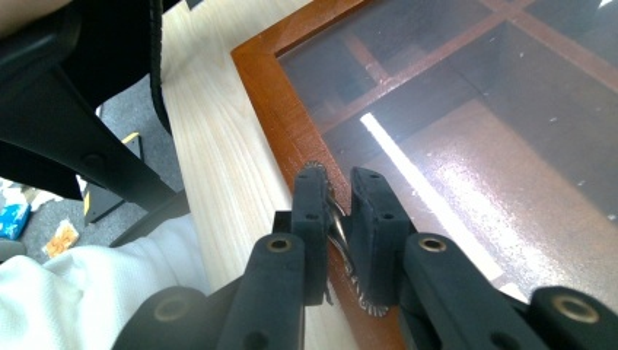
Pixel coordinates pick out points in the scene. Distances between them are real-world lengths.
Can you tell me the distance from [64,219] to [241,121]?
1.659 metres

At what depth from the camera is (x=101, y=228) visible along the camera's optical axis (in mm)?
1367

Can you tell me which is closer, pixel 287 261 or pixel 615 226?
pixel 287 261

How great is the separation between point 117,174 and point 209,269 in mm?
320

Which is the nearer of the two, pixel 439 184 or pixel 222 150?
pixel 439 184

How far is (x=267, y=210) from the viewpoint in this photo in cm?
22.0

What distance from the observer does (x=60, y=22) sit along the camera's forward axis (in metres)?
0.276

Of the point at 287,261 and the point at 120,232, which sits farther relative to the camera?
the point at 120,232

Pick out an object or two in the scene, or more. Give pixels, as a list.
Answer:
- metal clasp (335, 225)

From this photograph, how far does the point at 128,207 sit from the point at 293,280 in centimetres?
150.8

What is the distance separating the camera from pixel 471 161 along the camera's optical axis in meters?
0.177

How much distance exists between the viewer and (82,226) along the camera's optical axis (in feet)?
4.645

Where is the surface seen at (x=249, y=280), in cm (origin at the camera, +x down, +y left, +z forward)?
(2.1, 1.1, 6.1)

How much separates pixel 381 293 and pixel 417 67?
6.76 inches

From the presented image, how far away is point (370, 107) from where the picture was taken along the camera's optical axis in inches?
8.19

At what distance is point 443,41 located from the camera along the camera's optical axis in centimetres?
21.2

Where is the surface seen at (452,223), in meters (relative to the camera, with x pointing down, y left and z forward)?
(0.026, -0.075, 0.164)

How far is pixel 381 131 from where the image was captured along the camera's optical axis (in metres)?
0.198
